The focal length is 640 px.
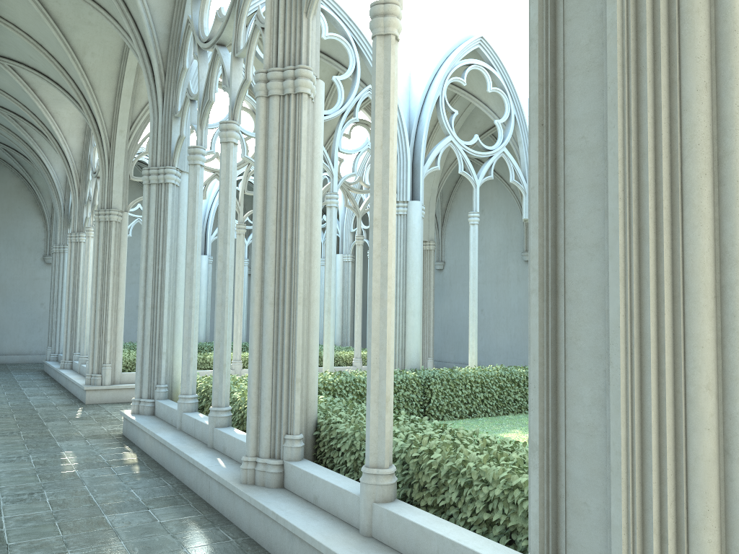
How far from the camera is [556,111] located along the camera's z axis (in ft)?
9.31

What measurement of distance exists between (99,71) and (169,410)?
7940mm

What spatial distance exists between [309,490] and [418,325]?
7051mm

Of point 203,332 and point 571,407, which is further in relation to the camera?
point 203,332

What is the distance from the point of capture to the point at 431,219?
18.1 meters

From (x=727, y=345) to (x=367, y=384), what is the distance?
8.19 feet

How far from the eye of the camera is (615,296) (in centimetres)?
243

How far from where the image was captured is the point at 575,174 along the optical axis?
273 centimetres

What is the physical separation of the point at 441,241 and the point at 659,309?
2198 centimetres

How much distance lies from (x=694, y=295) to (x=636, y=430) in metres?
0.55

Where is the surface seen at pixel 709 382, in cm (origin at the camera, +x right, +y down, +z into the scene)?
(125, 39, 235)

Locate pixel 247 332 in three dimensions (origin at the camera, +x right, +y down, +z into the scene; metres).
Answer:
(-5.43, 2.47, 28.60)

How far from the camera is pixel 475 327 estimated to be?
12994 mm

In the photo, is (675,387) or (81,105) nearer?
(675,387)

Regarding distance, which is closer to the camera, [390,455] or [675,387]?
[675,387]

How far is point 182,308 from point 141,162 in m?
16.1

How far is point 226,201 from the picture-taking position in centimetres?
731

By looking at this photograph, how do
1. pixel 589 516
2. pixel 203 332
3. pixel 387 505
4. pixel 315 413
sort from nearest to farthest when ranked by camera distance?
1. pixel 589 516
2. pixel 387 505
3. pixel 315 413
4. pixel 203 332

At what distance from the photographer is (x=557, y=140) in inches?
111

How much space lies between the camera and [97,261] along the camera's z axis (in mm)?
13631

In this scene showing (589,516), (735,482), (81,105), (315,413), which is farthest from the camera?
(81,105)

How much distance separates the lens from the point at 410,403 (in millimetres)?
11511

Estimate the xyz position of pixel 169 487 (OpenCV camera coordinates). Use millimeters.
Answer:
(-2123, 2230, 6783)
